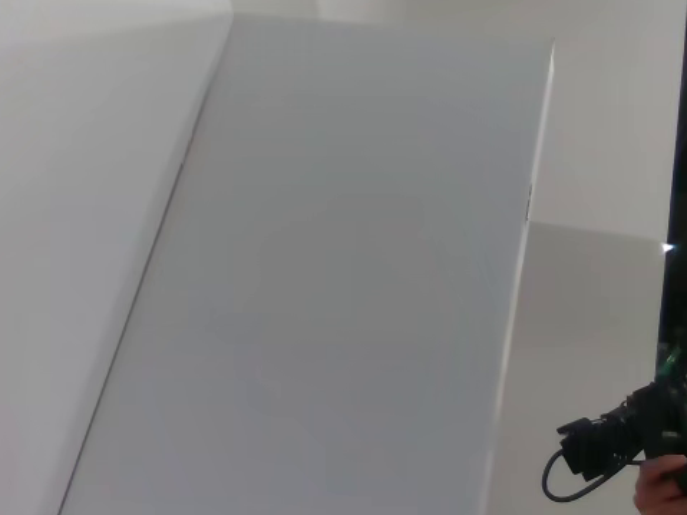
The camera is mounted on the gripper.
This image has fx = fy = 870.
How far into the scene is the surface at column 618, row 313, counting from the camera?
202.8 cm
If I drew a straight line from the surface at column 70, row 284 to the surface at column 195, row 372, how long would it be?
15.8 cm
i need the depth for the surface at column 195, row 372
86.7 cm
